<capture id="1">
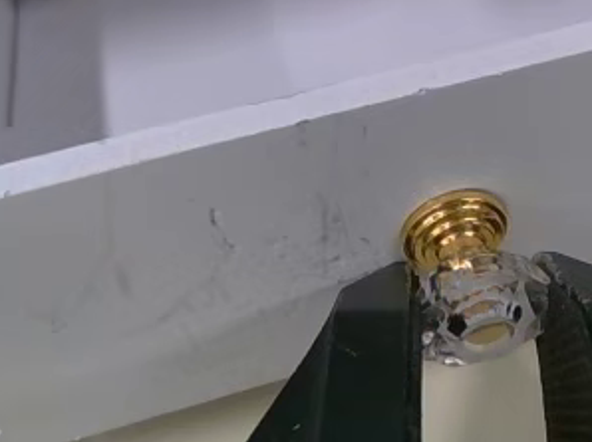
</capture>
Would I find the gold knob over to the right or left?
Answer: right
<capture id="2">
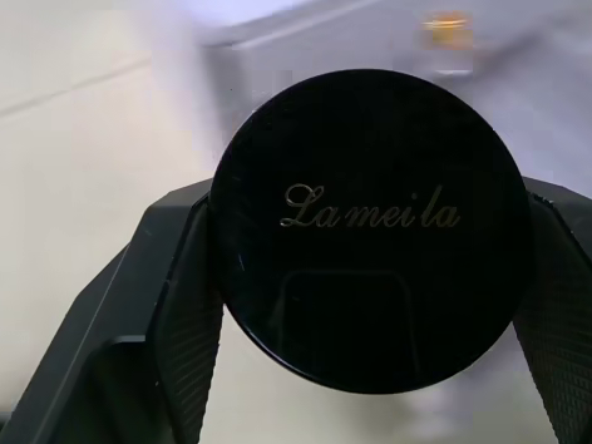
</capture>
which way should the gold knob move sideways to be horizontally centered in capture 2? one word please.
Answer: left
